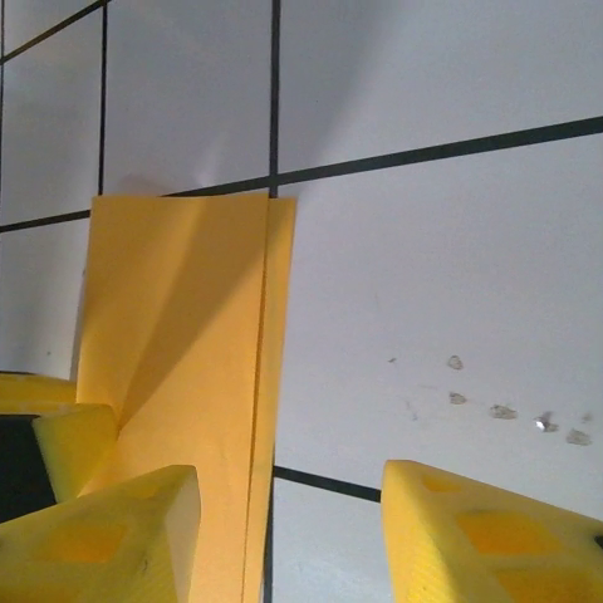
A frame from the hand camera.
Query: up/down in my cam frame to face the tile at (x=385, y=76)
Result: up
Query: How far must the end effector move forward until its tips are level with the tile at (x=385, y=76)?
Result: 97mm
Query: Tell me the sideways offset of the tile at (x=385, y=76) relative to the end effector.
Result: right by 30mm
